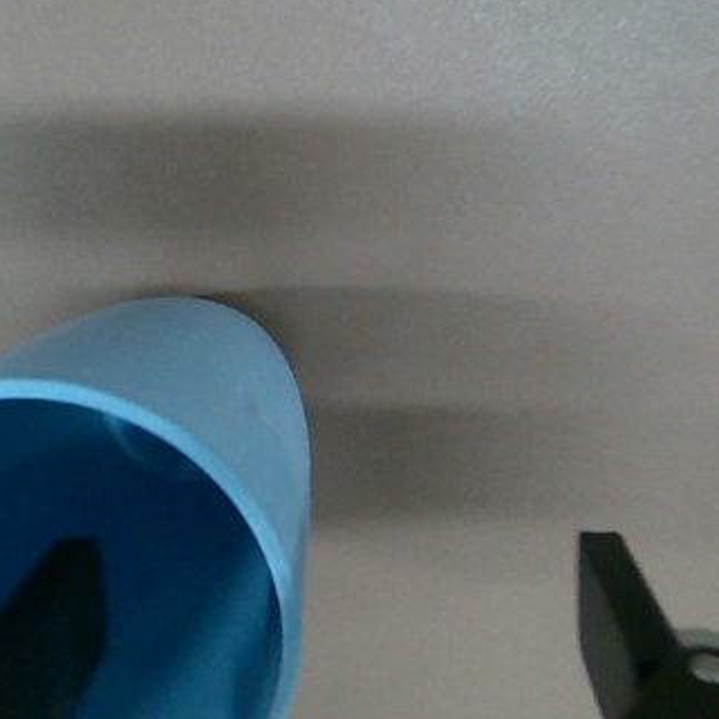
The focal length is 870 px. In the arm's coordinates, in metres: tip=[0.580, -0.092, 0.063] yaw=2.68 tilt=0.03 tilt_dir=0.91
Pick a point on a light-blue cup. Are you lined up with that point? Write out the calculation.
Light-blue cup: at (209, 529)
Where the gripper would land: (355, 432)
Offset right in the picture ≈ -0.035 m
Offset up in the picture ≈ -0.019 m
Picture right, in the arm's axes = (cos(yaw), sin(yaw)) = (cos(2.68), sin(2.68)) = (-0.895, 0.445)
Picture up, in the arm's axes = (-sin(yaw), cos(yaw)) = (-0.445, -0.895)
Move = offset right × picture right + offset up × picture up = -0.035 × (-0.895, 0.445) + (-0.019) × (-0.445, -0.895) = (0.040, 0.001) m
Goal = tip + move = (0.580, -0.092) + (0.040, 0.001) = (0.620, -0.091) m
Distance to move = √(0.040² + 0.001²) = 0.040 m
Lined up (within 0.02 m)? 0.040 ≥ 0.02, so no
